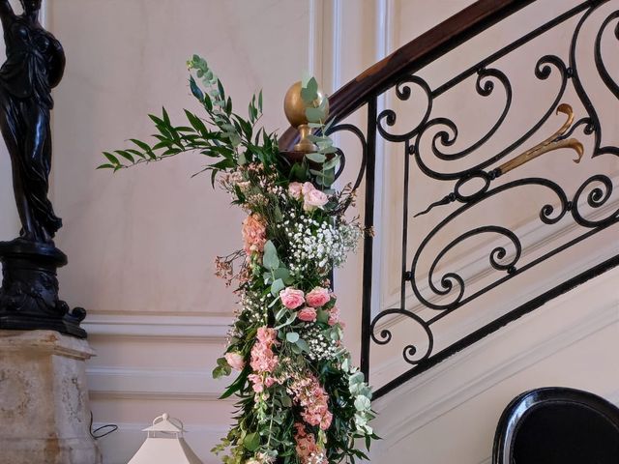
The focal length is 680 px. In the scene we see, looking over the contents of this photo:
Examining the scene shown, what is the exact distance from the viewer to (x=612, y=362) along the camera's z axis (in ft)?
6.42

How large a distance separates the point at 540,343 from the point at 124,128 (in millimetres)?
2192

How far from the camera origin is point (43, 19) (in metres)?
3.28

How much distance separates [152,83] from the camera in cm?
329

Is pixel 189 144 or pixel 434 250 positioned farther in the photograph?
pixel 434 250

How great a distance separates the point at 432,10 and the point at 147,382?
2.27 m

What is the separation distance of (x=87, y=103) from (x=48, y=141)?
1.70ft

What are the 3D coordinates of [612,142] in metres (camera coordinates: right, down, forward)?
(1.41, -0.42, 3.15)

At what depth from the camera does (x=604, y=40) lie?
323 cm

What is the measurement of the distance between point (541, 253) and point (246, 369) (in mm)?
1895

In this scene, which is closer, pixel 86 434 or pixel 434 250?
pixel 86 434

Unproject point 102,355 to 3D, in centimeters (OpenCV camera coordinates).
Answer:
(-95, 56, 310)

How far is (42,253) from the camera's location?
8.64 feet

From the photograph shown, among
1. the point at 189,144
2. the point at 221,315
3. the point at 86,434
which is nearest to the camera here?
the point at 189,144

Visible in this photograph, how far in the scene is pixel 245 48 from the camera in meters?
3.33

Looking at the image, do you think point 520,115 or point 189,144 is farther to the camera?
point 520,115

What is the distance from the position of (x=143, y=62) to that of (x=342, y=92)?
65.6 inches

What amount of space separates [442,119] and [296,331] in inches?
33.9

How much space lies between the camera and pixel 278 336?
1537 millimetres

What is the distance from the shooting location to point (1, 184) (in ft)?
10.5

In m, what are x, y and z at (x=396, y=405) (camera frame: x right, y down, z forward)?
(0.25, 0.51, 1.99)

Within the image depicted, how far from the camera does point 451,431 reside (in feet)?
6.48

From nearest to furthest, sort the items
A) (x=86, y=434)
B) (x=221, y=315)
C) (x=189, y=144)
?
(x=189, y=144)
(x=86, y=434)
(x=221, y=315)
